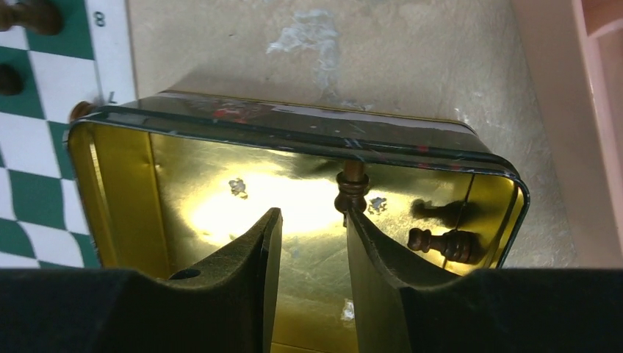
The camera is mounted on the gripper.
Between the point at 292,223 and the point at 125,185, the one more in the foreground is the point at 125,185.
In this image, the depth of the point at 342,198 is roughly 155 mm.
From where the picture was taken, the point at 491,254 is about 129 mm away.
